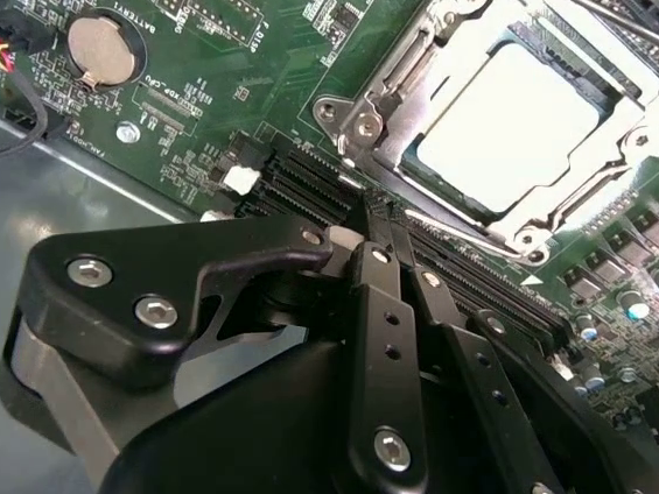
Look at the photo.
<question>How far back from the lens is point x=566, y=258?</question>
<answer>It's 170 millimeters away.</answer>
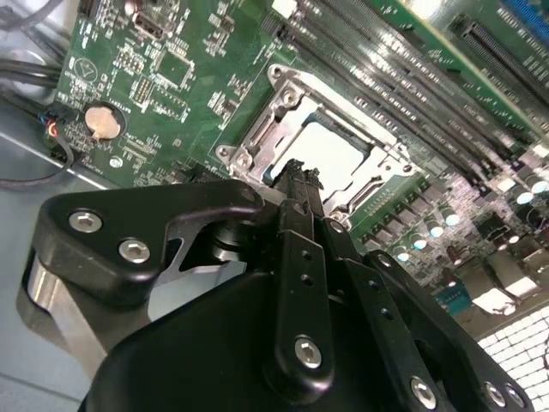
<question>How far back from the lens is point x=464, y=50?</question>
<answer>It's 162 millimeters away.</answer>
